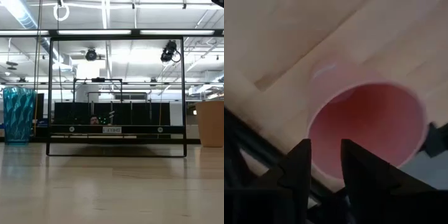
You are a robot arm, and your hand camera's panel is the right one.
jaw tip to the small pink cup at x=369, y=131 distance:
82 mm
